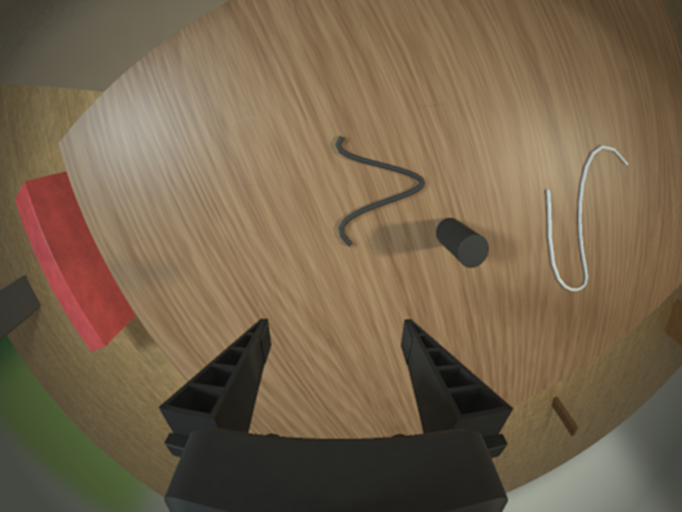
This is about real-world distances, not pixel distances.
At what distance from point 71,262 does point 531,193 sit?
1.555 meters

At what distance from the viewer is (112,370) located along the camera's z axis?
1.503 m

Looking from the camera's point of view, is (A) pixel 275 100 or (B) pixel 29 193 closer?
(A) pixel 275 100

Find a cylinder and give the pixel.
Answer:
(463, 242)

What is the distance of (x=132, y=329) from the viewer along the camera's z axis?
1348mm

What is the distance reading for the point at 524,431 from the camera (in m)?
1.814

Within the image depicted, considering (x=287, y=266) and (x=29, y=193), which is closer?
(x=287, y=266)

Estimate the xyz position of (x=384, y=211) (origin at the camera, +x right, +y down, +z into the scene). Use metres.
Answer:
(0.045, -0.046, 0.292)

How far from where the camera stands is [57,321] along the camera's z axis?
53.74 inches

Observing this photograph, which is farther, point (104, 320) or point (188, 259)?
point (104, 320)

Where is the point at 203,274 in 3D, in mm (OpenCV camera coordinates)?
(-168, 23, 316)

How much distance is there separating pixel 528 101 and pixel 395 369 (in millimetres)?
388

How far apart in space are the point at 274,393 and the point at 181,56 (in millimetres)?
468

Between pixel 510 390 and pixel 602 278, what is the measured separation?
0.256 meters

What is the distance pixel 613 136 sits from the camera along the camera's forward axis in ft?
0.807

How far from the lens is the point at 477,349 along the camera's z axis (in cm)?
36.3

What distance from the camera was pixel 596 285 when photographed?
1.090 ft

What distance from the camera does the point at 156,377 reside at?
1489 mm
